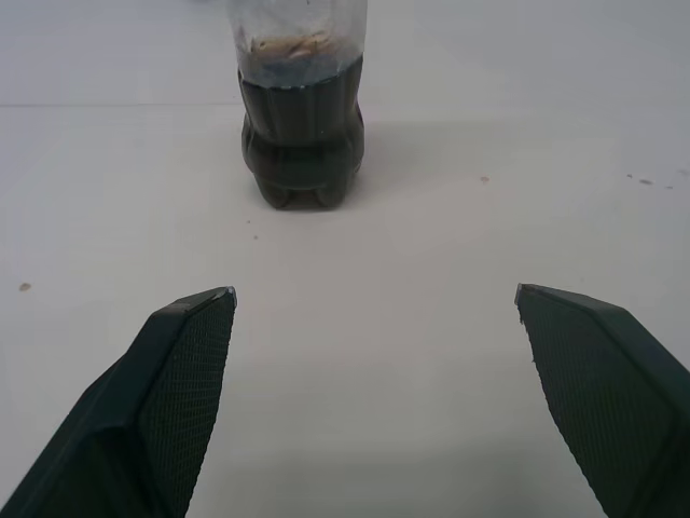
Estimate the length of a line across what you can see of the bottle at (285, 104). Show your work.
True size ~ 4.8 cm
Edges: (245, 104), (357, 104)
Size in pixels = 357 - 245 = 112 px
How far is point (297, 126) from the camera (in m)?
0.18
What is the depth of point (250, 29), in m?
0.15
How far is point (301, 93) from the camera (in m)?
0.17
